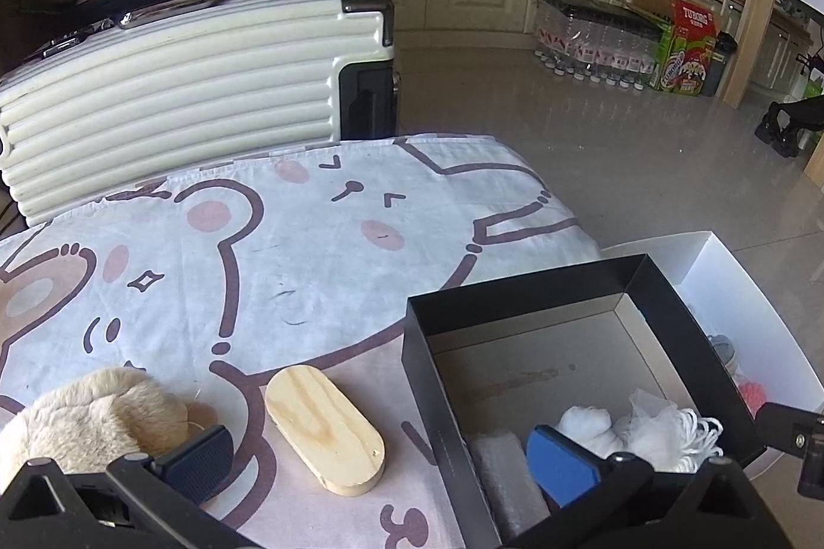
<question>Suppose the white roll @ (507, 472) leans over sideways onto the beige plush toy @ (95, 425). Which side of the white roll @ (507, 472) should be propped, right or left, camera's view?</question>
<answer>left</answer>
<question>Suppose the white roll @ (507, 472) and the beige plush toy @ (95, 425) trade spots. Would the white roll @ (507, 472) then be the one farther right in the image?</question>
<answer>no</answer>
